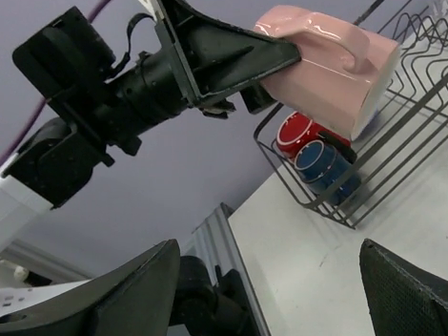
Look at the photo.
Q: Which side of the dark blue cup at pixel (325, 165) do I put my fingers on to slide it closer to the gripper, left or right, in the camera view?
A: right
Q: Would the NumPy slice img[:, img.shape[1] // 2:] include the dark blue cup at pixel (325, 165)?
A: yes
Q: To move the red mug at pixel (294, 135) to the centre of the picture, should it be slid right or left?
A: left
